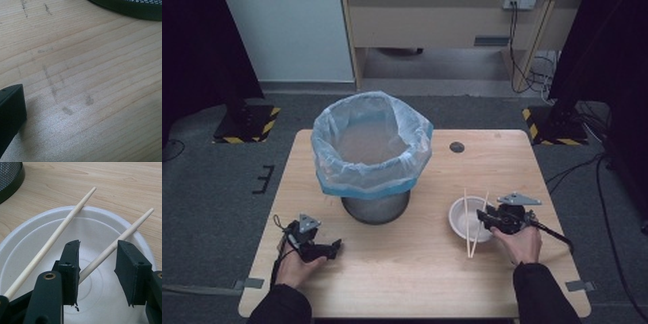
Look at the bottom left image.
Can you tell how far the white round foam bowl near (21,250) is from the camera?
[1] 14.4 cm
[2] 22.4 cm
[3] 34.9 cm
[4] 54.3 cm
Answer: [1]
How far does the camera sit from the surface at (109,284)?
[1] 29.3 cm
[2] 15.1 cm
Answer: [2]
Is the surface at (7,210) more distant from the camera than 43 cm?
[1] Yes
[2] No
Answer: [2]
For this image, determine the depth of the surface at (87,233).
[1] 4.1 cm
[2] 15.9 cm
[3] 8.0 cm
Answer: [2]
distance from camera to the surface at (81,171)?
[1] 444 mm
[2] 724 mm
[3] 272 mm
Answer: [3]
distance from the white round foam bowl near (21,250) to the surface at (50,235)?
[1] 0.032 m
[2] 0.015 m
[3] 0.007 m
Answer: [1]
